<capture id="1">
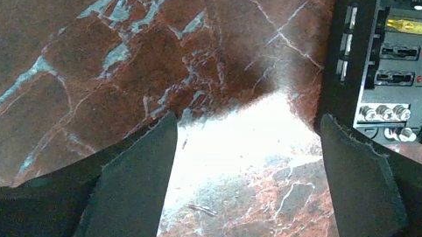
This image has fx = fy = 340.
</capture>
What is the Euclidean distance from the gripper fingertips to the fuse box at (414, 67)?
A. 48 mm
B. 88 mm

B.

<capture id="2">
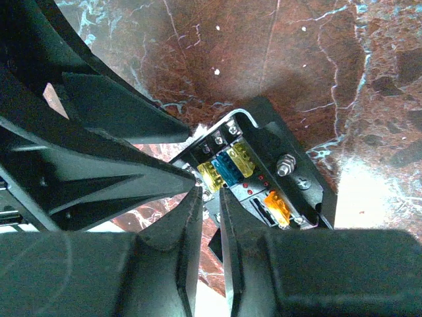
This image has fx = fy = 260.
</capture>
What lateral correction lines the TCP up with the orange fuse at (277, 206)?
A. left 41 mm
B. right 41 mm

B.

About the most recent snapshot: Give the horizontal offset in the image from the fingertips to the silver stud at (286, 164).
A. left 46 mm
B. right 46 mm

B.

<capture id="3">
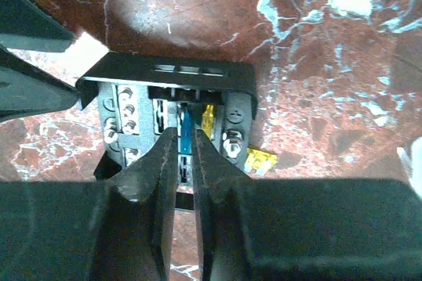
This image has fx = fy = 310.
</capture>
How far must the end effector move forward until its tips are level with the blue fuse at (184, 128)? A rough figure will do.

6 mm

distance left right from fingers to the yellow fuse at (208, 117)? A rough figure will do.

right 16 mm

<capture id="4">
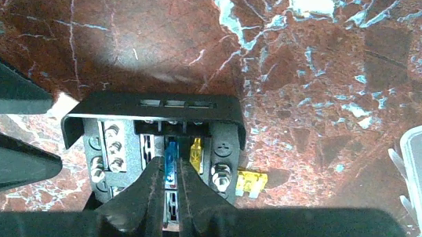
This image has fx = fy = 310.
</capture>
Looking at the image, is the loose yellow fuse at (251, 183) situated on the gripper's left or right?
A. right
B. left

A.

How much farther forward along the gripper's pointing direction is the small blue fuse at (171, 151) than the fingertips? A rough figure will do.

7 mm

